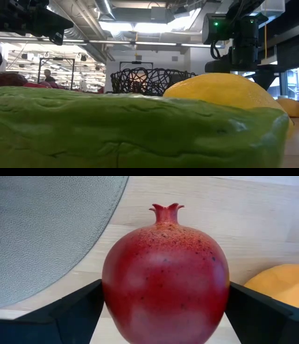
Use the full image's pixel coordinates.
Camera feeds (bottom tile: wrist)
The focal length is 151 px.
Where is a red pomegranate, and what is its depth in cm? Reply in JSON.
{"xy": [166, 277], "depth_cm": 6.6}
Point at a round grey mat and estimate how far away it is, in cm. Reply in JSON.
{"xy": [46, 227], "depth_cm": 13.7}
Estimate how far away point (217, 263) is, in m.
0.071
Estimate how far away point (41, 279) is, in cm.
14.8
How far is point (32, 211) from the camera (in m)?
0.134
